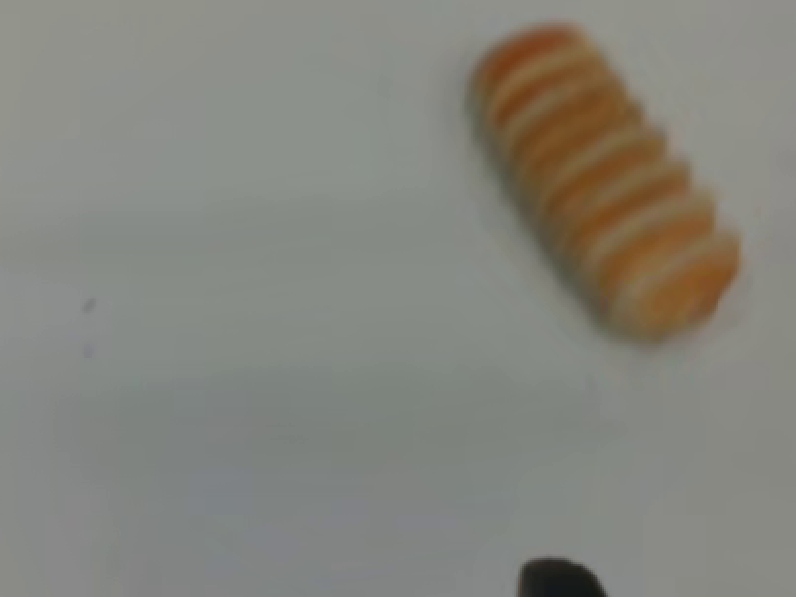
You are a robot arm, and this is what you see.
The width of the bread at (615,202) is 0.06 m.
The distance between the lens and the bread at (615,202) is 0.43 m.
